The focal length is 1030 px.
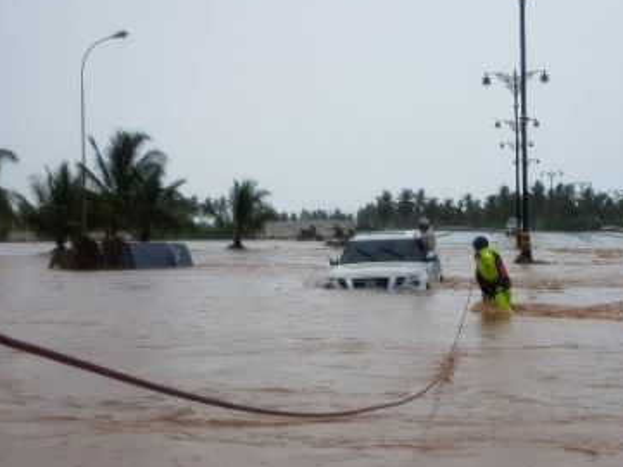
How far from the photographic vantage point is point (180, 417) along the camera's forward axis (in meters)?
7.00

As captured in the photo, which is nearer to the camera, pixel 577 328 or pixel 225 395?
pixel 225 395

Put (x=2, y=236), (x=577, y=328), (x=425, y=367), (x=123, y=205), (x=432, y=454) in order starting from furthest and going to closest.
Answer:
(x=2, y=236)
(x=123, y=205)
(x=577, y=328)
(x=425, y=367)
(x=432, y=454)

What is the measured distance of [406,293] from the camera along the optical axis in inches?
702

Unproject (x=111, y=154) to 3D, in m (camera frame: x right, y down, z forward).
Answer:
(-8.65, -3.44, 45.62)

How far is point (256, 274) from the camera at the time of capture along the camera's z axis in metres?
29.0

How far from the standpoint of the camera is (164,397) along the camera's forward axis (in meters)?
7.78

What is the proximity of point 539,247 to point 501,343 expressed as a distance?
140 ft

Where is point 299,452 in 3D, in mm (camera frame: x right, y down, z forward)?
(-66, 1246, 5828)

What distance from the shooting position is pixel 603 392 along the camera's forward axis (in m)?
7.77

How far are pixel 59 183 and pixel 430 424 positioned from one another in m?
40.1

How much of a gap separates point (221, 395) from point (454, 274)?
20352 mm

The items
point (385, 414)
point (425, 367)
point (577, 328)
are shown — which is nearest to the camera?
point (385, 414)

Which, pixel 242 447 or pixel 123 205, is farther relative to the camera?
pixel 123 205

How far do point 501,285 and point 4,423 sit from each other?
879 cm

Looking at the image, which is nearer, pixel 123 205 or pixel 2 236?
pixel 123 205

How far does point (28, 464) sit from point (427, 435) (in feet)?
7.59

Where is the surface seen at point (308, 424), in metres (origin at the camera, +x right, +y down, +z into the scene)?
(-0.02, 1.24, 6.63)

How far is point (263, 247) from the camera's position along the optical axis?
6524 centimetres

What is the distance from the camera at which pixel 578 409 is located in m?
7.08

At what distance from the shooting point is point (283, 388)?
329 inches

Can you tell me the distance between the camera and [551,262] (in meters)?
33.3

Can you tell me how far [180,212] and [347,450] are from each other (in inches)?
1681
